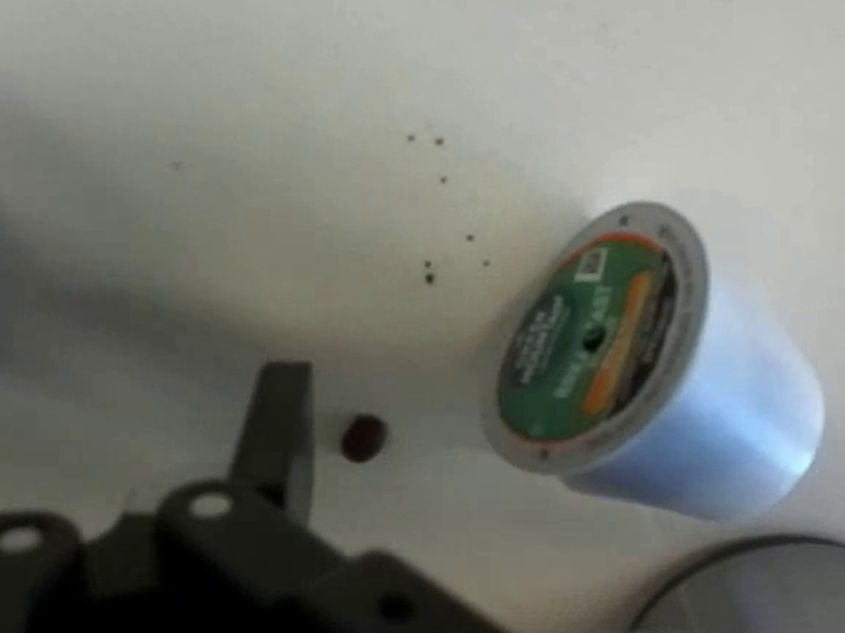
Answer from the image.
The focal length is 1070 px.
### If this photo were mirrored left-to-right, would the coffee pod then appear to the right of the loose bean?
no

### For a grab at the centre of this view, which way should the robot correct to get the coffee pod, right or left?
right

